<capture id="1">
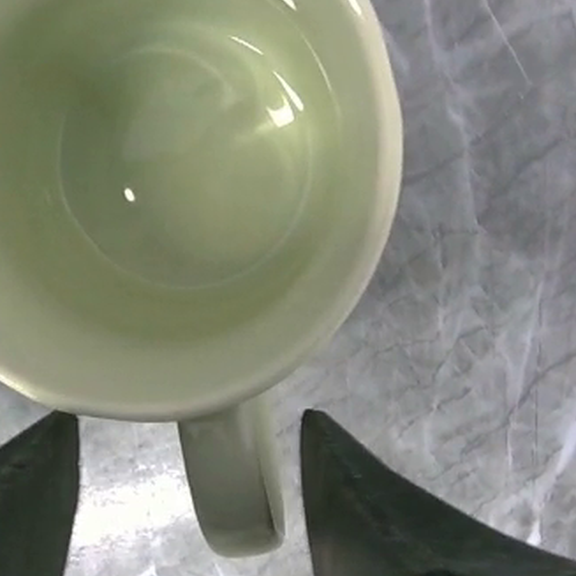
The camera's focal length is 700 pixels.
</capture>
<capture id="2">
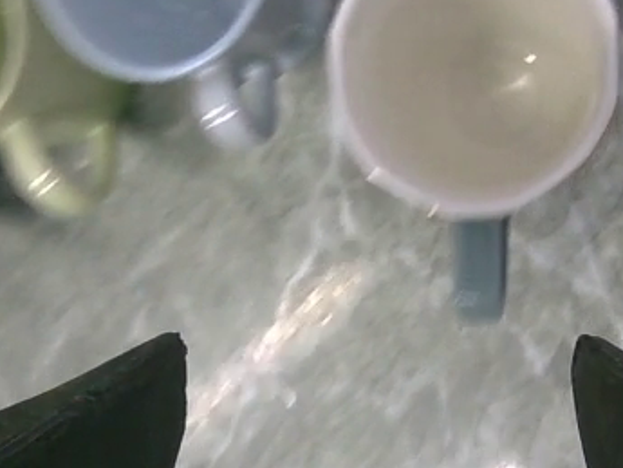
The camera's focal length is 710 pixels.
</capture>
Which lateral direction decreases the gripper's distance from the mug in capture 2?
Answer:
Right.
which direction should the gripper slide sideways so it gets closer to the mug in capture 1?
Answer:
Left.
